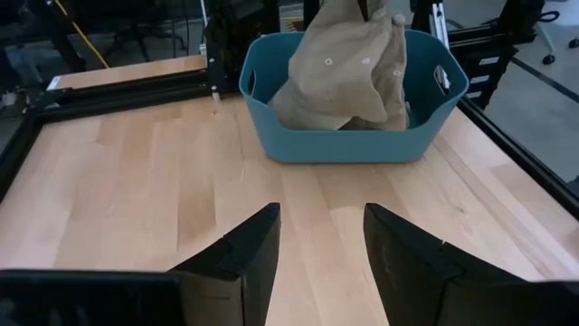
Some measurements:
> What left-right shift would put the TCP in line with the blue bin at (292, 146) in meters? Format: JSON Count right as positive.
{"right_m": -0.011}
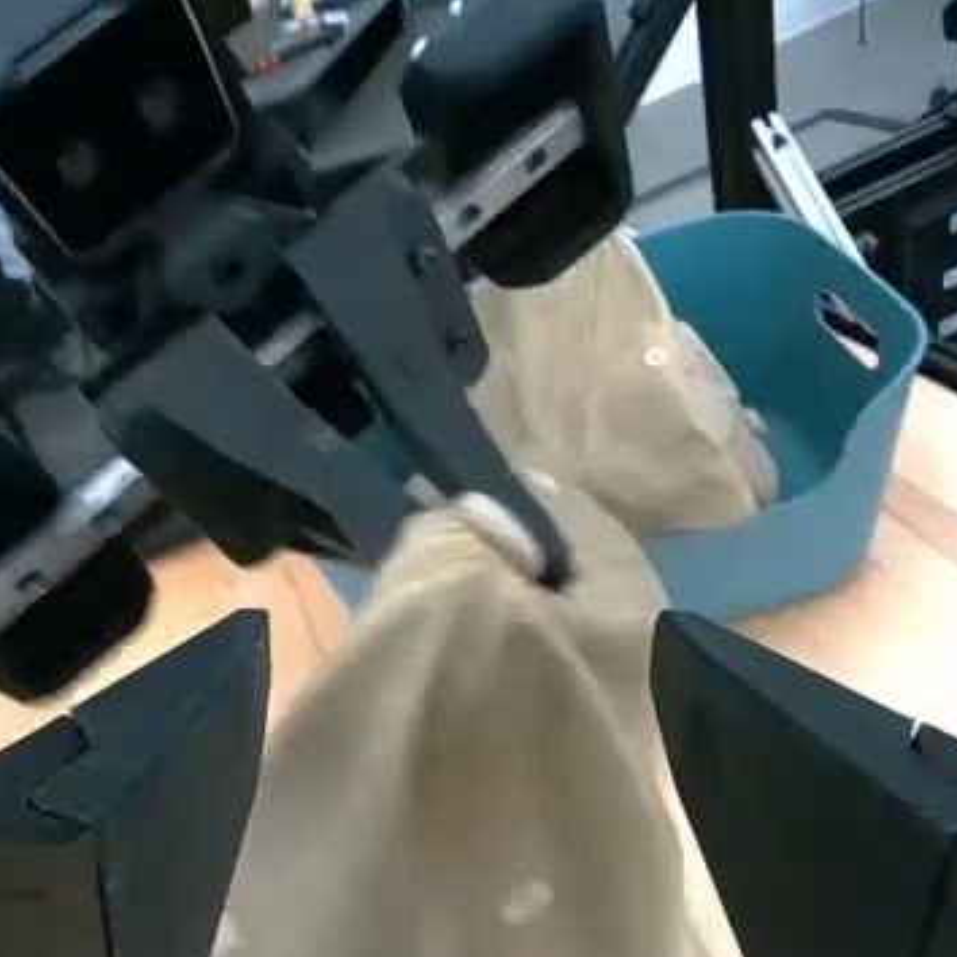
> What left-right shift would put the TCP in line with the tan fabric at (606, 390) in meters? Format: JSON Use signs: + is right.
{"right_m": 0.074}
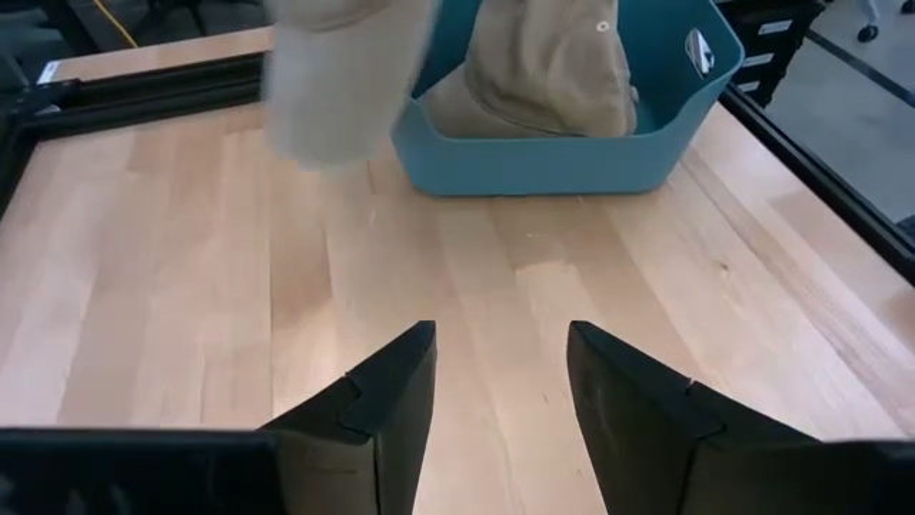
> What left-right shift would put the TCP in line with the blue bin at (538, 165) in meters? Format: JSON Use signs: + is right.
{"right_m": 0.050}
